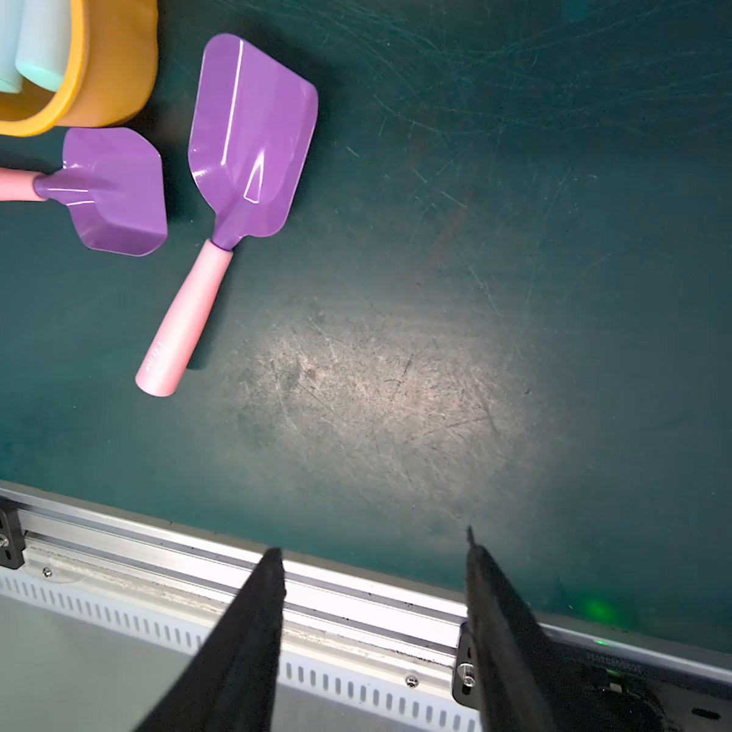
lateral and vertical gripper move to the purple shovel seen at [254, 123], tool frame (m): 0.063 left; 0.089 up
